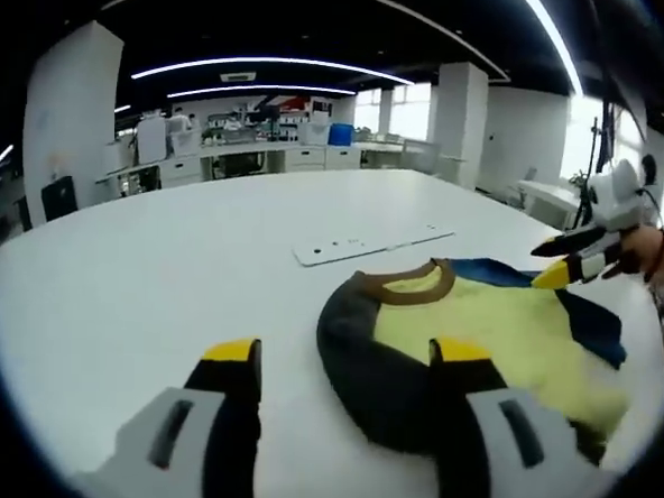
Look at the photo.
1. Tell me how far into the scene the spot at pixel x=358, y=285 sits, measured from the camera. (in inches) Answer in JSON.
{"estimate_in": 9.6}
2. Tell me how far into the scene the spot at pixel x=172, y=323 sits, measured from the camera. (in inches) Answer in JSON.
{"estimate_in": 7.6}
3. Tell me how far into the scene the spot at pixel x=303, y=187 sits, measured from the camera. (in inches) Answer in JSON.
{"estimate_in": 25.5}
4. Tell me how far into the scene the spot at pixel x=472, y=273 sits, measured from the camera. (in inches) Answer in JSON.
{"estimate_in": 11.0}
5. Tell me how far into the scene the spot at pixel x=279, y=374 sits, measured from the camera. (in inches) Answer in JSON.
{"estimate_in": 6.5}
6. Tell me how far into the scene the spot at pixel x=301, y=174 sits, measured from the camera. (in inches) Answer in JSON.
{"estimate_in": 32.5}
